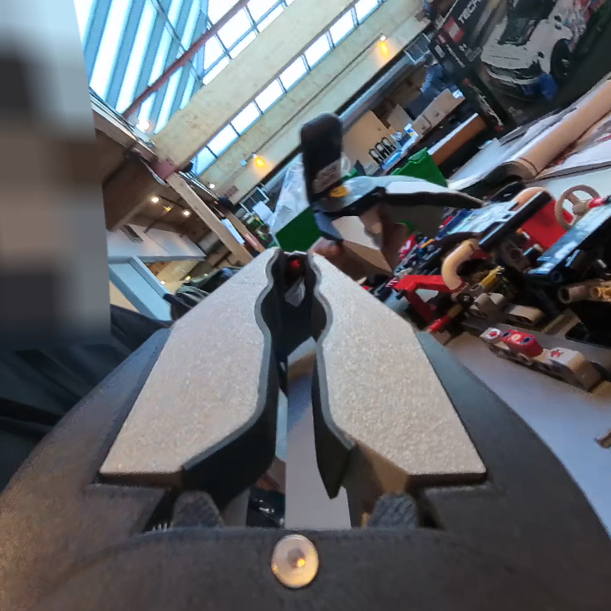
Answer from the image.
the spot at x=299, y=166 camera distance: 1.037 meters
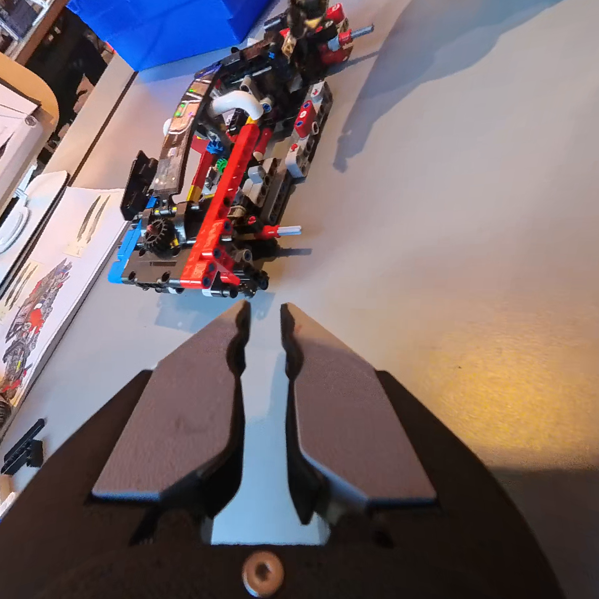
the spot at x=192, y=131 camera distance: 0.194 meters
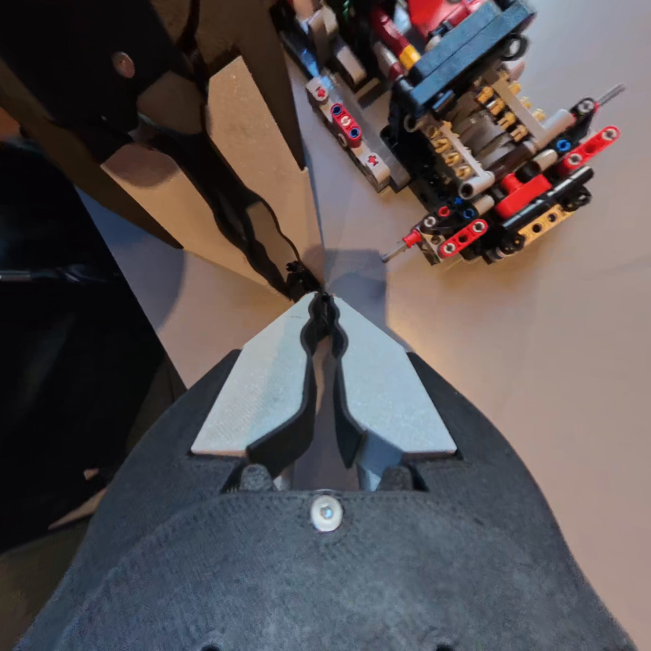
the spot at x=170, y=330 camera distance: 0.187 meters
